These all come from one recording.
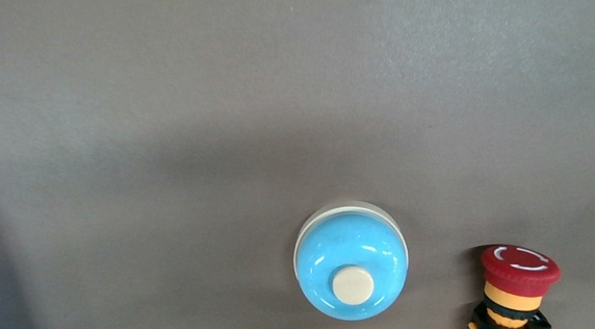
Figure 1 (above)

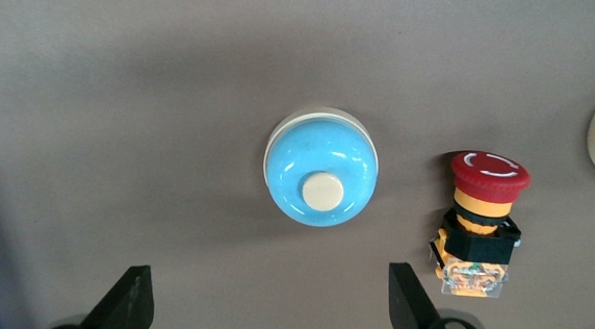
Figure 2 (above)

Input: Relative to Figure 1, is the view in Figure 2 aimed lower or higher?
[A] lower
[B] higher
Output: A
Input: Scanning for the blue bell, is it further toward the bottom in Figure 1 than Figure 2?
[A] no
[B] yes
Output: B
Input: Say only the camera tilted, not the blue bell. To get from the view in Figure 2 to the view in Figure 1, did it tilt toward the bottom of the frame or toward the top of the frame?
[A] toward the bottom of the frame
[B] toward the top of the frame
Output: B
